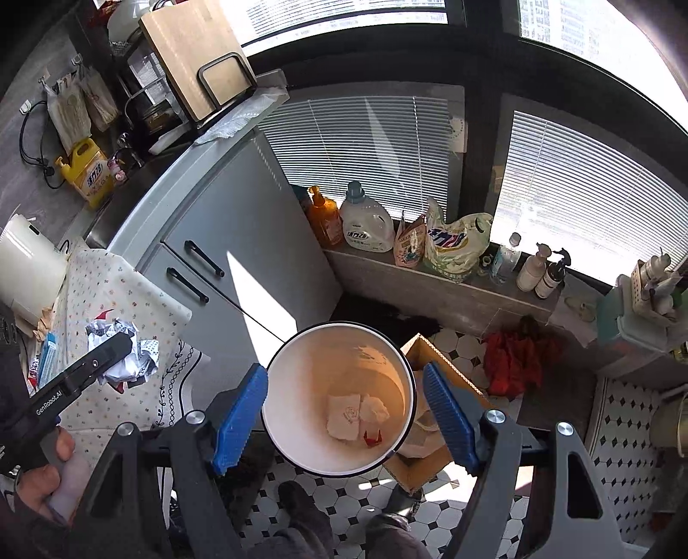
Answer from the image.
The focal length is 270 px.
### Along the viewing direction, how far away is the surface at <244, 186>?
Maybe 20.3 in.

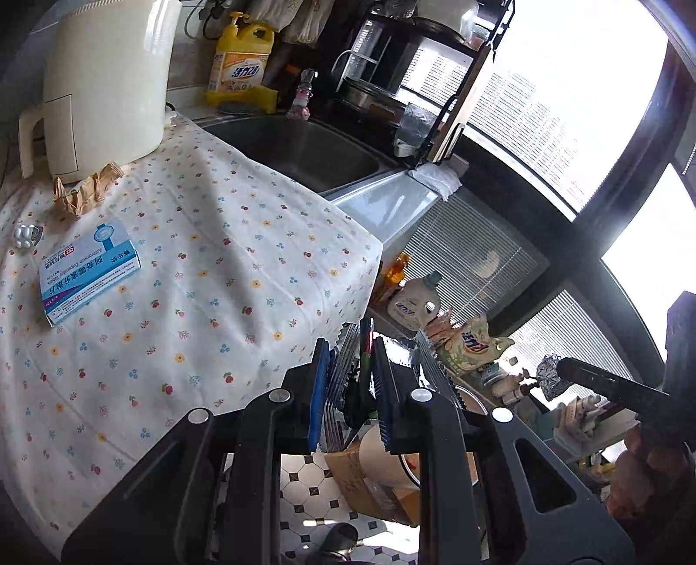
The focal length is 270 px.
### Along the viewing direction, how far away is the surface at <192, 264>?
Maybe 8.4 in.

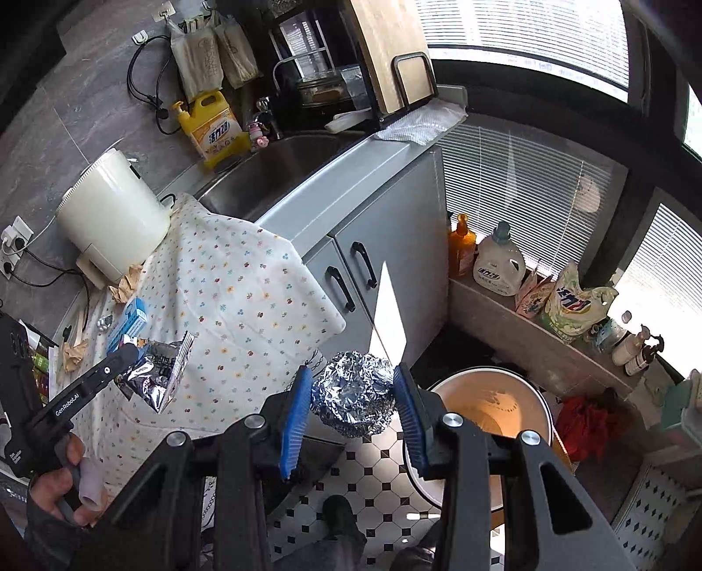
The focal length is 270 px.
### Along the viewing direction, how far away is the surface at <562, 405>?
Maybe 32.1 in.

